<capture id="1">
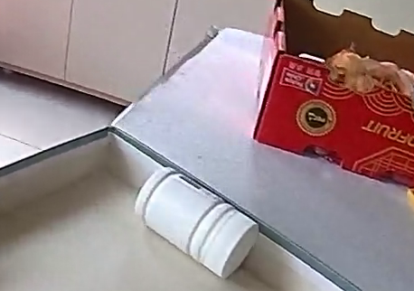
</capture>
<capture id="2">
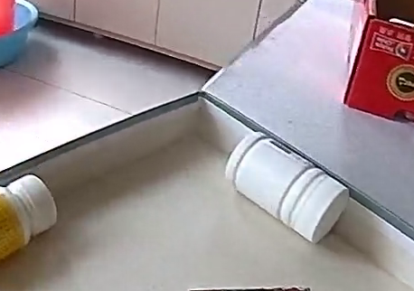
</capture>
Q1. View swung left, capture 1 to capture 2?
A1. Yes.

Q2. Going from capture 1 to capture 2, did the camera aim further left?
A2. Yes.

